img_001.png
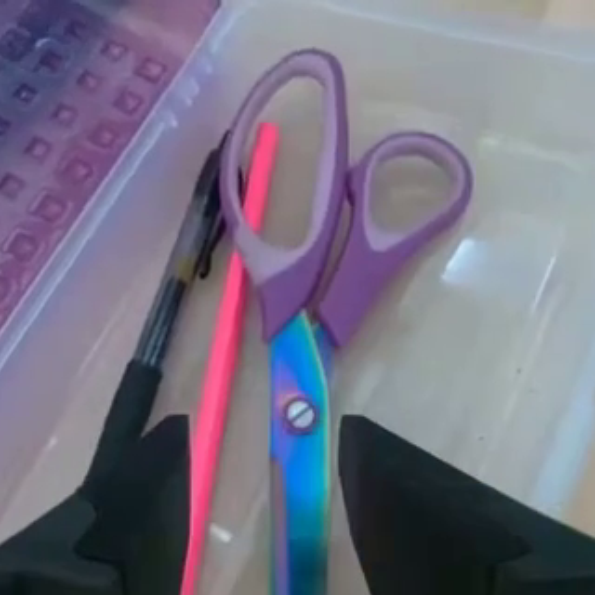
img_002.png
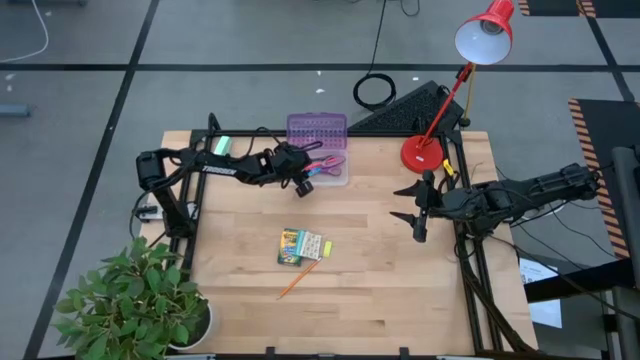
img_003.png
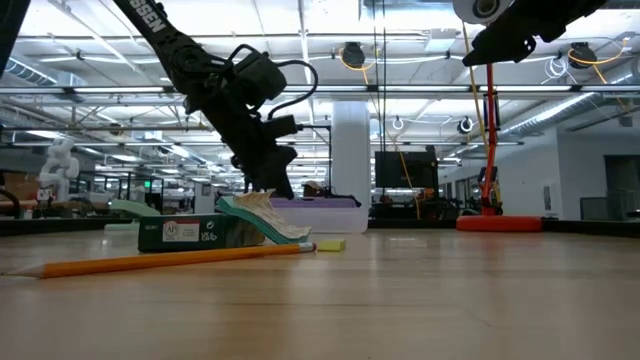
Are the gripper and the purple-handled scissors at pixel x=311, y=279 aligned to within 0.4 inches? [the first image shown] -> No.
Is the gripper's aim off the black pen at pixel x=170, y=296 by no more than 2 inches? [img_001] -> Yes.
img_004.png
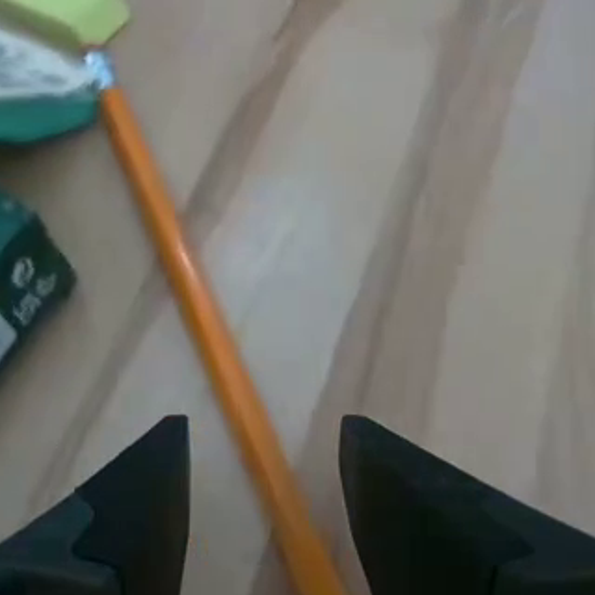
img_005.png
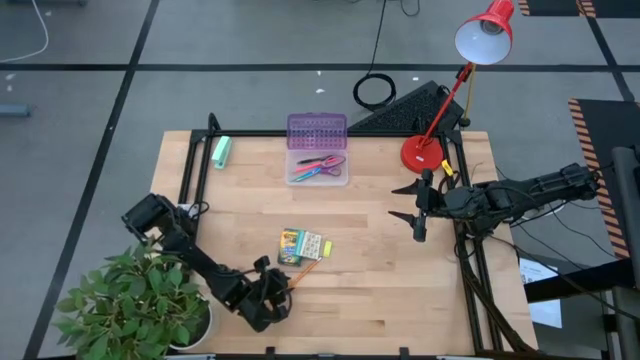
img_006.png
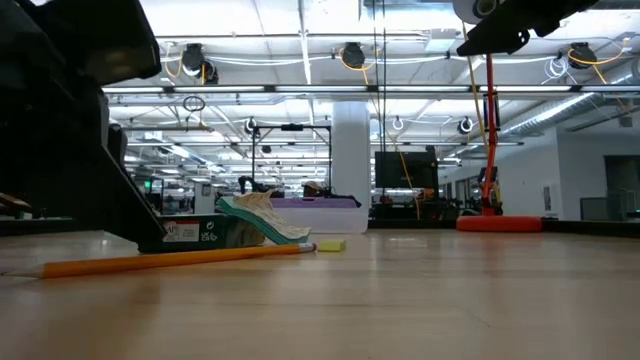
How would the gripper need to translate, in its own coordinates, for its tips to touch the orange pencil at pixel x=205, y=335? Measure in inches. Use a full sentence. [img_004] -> For the tool tip to get to the orange pencil at pixel x=205, y=335, move it 0.5 inches left, 0.4 inches up and 1.2 inches forward.
